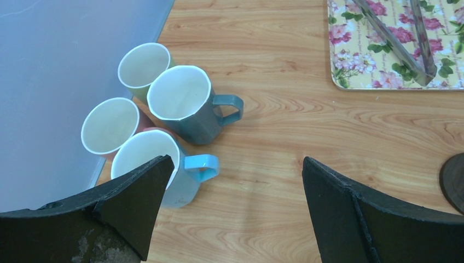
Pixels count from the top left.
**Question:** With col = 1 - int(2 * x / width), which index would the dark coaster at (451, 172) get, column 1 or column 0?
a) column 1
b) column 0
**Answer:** b

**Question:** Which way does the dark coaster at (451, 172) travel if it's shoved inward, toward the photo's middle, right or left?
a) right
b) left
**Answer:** b

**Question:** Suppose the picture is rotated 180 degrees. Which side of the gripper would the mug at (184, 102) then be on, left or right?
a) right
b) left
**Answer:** a

